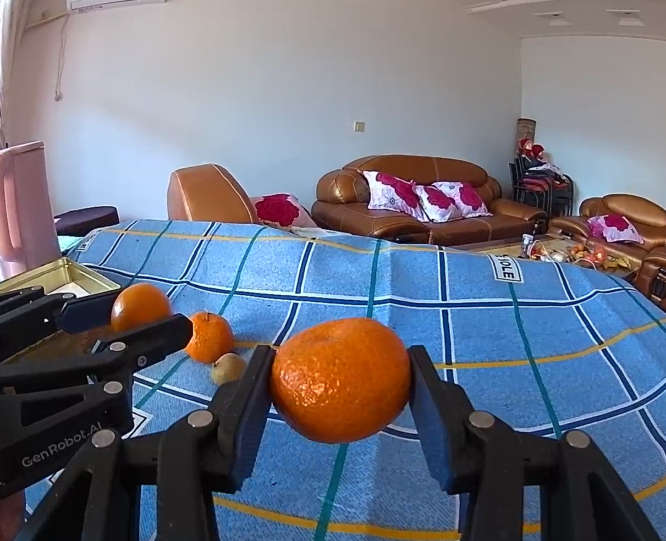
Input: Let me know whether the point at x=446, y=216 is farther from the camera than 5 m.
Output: no
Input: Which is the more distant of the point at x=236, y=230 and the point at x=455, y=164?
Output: point at x=455, y=164
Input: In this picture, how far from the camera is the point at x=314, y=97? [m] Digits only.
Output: 2.53
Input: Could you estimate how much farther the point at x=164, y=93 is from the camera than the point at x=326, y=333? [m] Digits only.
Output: 1.90
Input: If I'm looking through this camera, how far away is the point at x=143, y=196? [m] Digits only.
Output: 2.21
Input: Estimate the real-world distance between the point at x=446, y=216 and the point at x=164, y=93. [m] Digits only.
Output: 2.34
